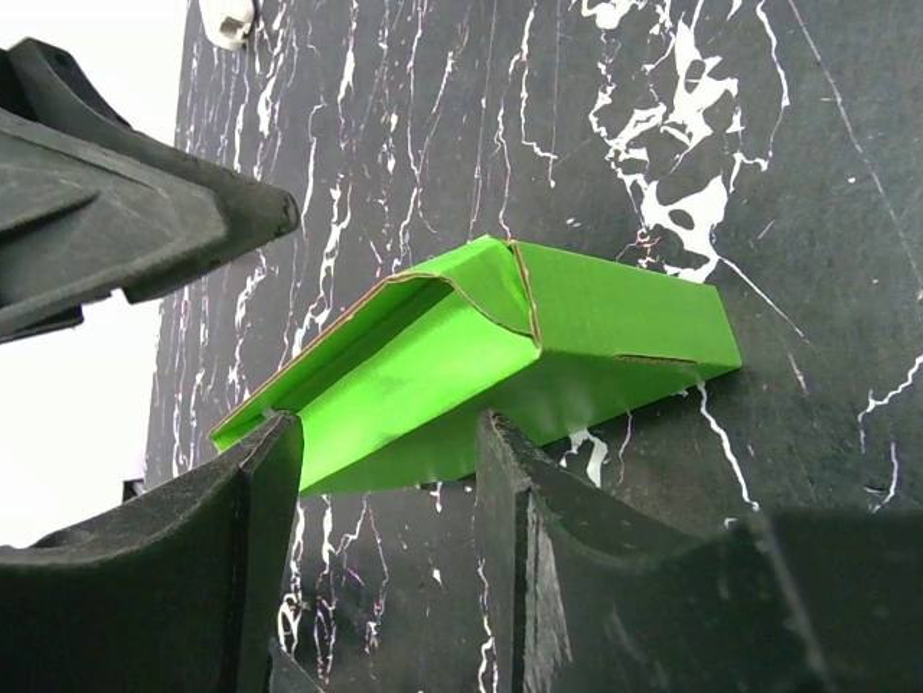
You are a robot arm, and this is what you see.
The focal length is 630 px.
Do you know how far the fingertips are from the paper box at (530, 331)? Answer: 0.044 metres
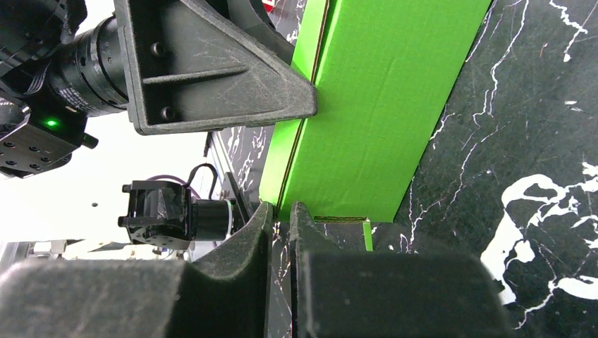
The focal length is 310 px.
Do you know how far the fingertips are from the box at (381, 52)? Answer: 0.084 metres
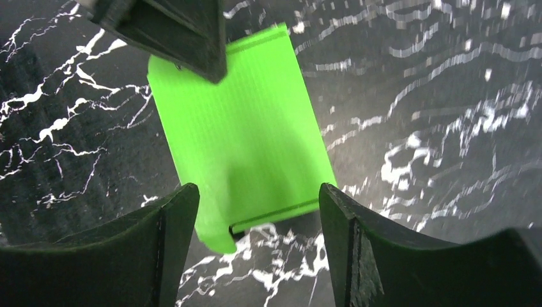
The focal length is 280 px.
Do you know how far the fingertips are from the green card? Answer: 0.050 metres
